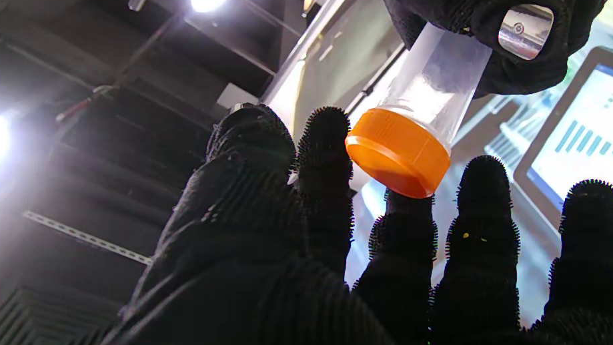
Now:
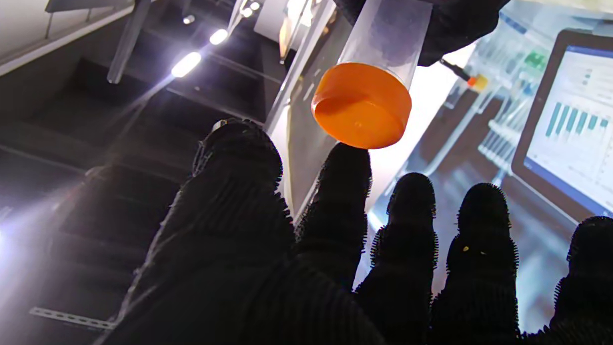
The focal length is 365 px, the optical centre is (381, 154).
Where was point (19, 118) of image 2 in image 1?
[34, 22]
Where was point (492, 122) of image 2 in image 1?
[504, 125]
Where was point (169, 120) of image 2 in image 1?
[183, 52]
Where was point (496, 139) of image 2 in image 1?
[505, 143]
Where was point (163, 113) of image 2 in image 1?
[177, 43]
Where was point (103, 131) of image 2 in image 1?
[115, 51]
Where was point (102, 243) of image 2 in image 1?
[100, 162]
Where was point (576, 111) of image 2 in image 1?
[591, 133]
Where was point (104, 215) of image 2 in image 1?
[106, 135]
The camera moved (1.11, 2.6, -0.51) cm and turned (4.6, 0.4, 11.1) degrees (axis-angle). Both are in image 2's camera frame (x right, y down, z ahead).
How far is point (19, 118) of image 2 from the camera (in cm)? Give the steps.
In image 1: (34, 22)
Lens distortion: too large to triangulate
Depth ≈ 350.3 cm
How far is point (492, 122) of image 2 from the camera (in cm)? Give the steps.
In image 1: (504, 125)
Lens distortion: small
Without the rotation = (504, 125) rotated by (-4.6, -0.4, -11.1) degrees = (495, 132)
Parallax in y = 132 - 122 = 10 px
Pixels from centre = 132 - 154 = -22 px
Depth = (focal length * move down - pixels from centre * move ahead) / parallax = (365 * 2.6 - (-22) * (-0.51)) / 10 = (949 - 11.22) / 10 = 937.78 / 10 = 93.8 cm
